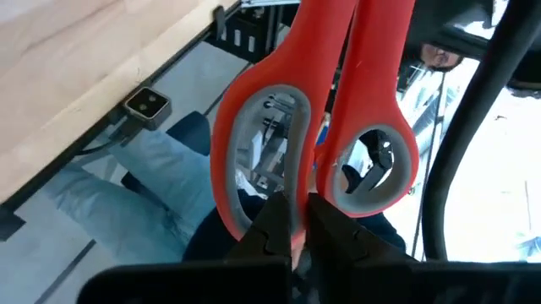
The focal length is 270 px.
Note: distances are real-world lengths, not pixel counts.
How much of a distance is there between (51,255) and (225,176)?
1.780 meters

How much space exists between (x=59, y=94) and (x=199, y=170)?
413 mm

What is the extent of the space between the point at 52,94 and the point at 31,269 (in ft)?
5.010

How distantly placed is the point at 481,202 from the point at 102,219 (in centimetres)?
299.1

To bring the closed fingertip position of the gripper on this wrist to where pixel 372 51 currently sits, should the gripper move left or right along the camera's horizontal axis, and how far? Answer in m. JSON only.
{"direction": "right", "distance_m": 0.020}

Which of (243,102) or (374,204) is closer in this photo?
(243,102)

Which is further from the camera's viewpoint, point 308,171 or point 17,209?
point 17,209

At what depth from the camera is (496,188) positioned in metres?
2.536

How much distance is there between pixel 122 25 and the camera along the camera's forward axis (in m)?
0.310

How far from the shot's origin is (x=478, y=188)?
2.601 metres

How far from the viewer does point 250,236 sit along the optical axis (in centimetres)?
7.0

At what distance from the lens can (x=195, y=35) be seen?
1.471 ft

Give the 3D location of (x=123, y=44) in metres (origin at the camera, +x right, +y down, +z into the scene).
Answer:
(-0.177, -0.132, 0.323)

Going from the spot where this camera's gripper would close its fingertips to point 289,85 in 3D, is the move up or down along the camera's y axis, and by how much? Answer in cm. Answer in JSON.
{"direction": "up", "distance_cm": 4.0}

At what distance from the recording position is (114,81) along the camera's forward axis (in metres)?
0.335

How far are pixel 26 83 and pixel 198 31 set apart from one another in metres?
0.268

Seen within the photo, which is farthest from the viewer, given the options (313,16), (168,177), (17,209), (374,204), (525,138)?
(525,138)

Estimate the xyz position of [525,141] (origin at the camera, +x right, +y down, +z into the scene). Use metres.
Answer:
(2.604, -0.139, 2.790)

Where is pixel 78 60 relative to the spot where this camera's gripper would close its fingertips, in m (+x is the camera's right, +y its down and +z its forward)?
(-0.210, -0.116, 0.169)

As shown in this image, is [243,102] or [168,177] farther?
[168,177]

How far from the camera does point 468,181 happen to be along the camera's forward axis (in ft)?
8.846

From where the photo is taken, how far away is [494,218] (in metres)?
2.350

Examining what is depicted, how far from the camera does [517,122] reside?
9.913ft

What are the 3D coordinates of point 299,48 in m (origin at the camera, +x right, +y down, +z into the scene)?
(0.008, -0.030, 0.078)

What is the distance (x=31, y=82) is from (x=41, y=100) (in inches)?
0.79

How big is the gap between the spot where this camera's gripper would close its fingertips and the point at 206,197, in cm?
55.9

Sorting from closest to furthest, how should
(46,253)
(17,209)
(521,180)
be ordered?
(17,209) → (46,253) → (521,180)
